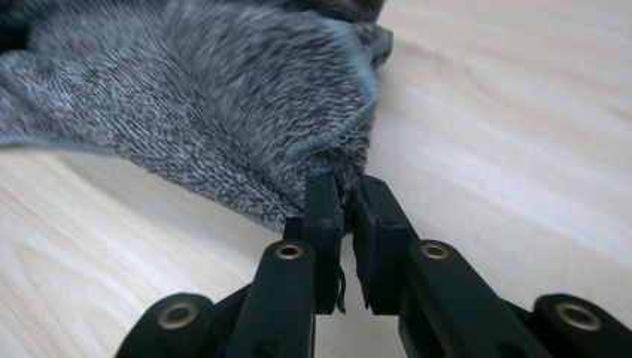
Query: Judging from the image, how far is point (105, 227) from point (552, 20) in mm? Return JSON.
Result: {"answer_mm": 249}
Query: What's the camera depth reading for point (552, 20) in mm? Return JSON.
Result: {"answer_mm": 173}
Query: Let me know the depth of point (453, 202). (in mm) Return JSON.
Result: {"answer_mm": 138}
